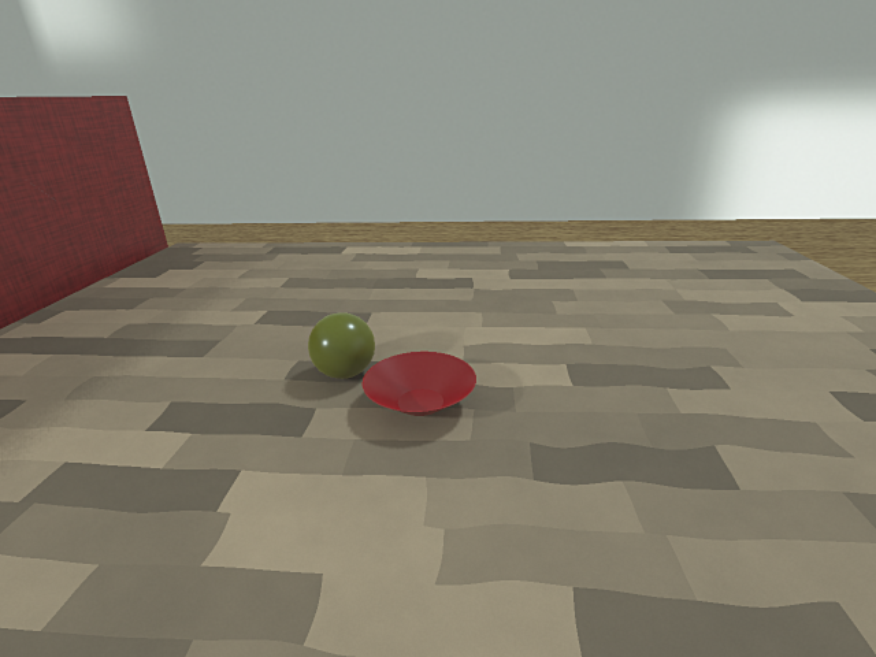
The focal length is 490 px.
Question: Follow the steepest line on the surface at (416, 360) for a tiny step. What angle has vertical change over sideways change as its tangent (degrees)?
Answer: 40°

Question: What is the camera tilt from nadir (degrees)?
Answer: 64°

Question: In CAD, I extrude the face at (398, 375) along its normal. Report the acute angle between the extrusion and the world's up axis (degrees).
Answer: 40°

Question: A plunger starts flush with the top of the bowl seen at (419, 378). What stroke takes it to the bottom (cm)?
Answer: 2.1 centimeters

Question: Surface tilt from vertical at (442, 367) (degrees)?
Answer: 50°

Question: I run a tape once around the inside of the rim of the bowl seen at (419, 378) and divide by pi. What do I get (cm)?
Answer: 8.6 centimeters

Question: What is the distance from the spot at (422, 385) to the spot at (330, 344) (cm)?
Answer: 8.2 centimeters

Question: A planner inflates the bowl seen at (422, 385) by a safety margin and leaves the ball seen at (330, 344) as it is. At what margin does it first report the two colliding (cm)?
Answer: 1.2 centimeters

